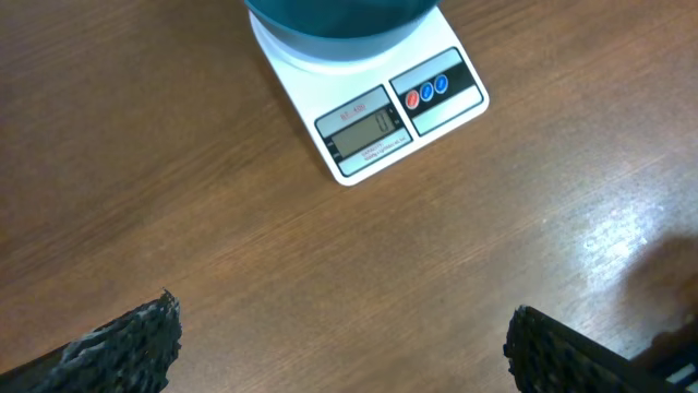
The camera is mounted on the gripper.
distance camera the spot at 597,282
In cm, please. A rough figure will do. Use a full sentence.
From the lens, the spot at 597,282 is about 31 centimeters away.

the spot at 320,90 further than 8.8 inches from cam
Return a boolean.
True

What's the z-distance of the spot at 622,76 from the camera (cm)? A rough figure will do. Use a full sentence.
From the viewpoint of this photo, the spot at 622,76 is 33 centimeters away.

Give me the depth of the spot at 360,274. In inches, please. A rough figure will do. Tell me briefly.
The depth of the spot at 360,274 is 12 inches.

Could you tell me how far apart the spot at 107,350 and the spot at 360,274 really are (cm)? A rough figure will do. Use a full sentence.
The spot at 107,350 and the spot at 360,274 are 25 centimeters apart.

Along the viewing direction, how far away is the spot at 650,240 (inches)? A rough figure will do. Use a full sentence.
Relative to the camera, the spot at 650,240 sits at a depth of 12 inches.

